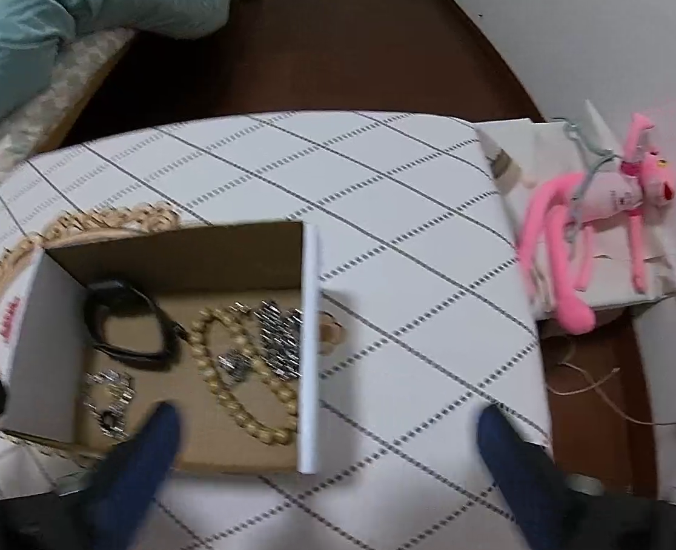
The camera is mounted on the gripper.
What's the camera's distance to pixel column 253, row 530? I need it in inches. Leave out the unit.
6.7
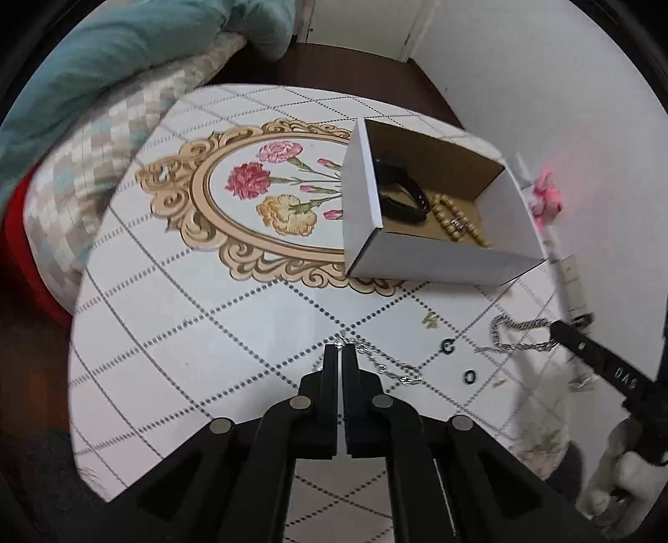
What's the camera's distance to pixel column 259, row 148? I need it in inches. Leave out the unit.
9.3
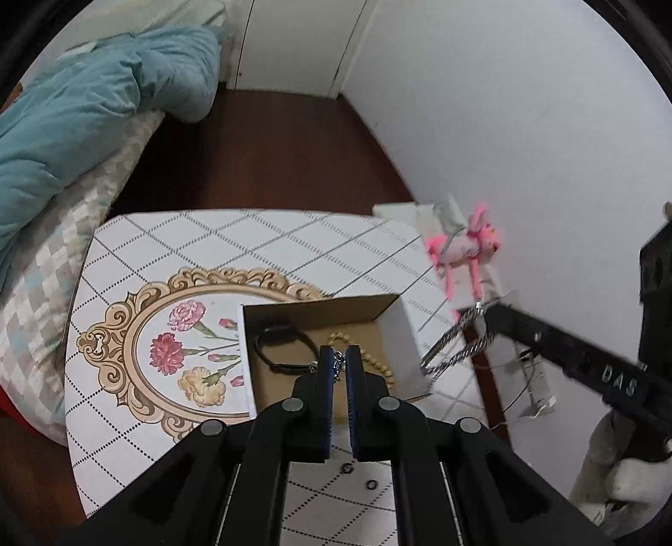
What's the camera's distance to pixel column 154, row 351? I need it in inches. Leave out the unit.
9.1
